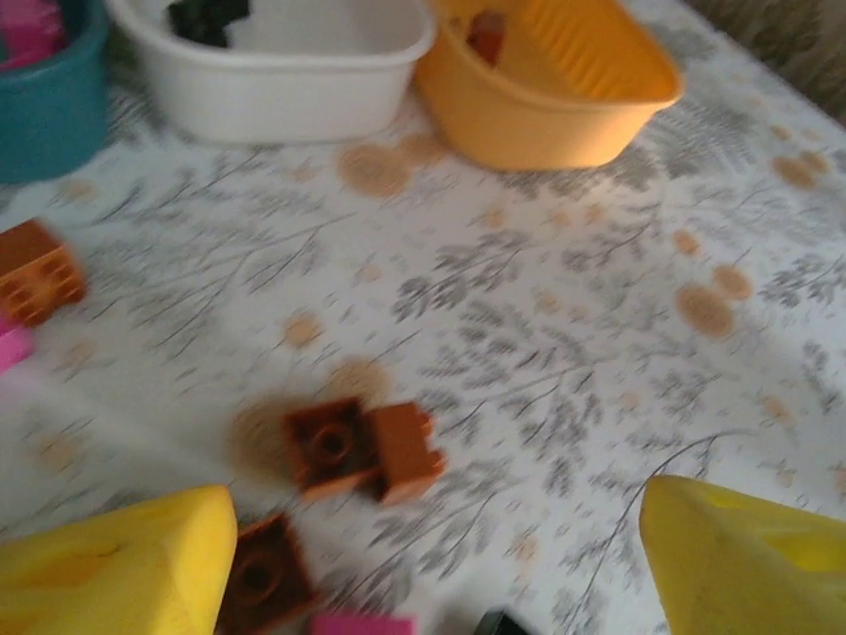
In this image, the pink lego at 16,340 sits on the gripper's left.
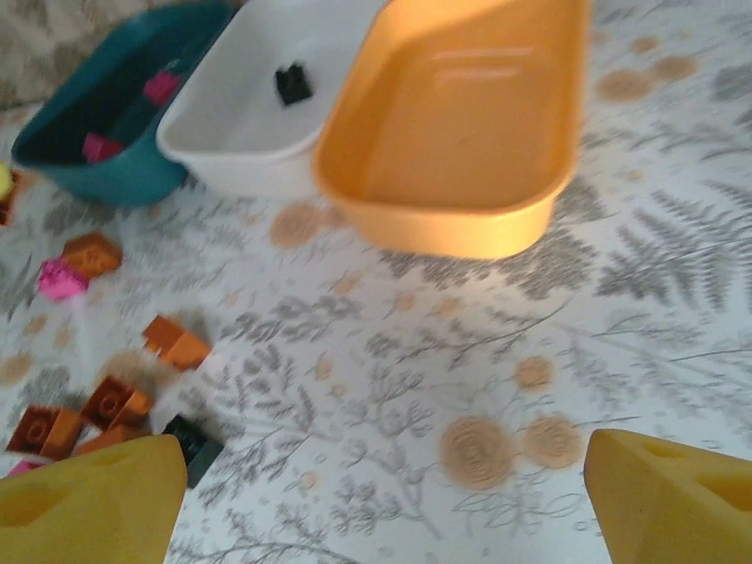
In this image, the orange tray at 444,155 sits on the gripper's right.
